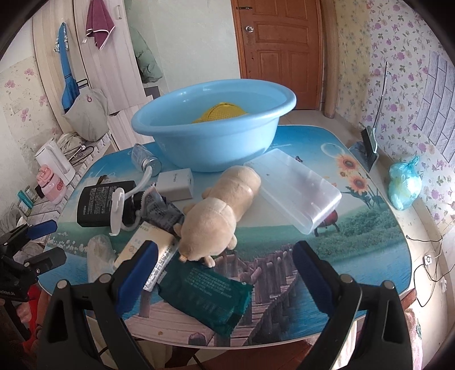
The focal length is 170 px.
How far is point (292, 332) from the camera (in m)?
0.100
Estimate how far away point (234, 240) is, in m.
0.158
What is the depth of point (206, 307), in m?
0.119
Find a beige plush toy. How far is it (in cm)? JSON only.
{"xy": [207, 229], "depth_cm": 13.0}
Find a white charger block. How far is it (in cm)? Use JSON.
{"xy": [174, 185], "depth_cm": 20.3}
